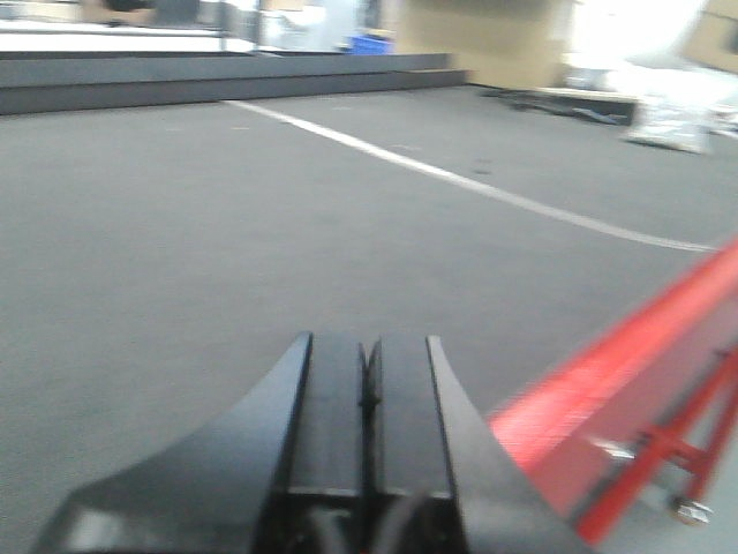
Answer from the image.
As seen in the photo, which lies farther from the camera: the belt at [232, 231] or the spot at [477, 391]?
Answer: the belt at [232, 231]
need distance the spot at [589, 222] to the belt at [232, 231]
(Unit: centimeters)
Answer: approx. 41.6 cm
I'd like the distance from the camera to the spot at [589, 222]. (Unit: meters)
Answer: approx. 0.677 m
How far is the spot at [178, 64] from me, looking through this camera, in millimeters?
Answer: approx. 1093 mm
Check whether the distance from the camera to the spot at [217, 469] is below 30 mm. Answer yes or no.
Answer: no
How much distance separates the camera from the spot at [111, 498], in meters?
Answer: approx. 0.065 m
